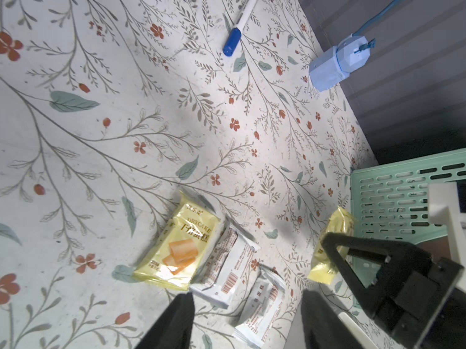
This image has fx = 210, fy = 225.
gripper approach offset of the yellow packet at (168, 266) ... 7.5 cm.
planar gripper move to the blue-capped marker pen ... Left: 1.7 cm, up: 12.2 cm.
fingertips to the white cookie packet at (267, 295) ... 17.6 cm.
